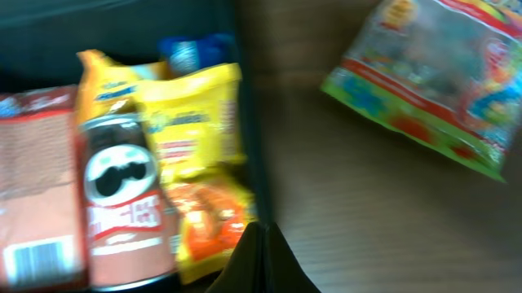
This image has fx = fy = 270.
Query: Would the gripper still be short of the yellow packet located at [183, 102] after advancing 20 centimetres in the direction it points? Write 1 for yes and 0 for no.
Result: 0
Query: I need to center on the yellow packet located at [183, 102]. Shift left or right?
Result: left
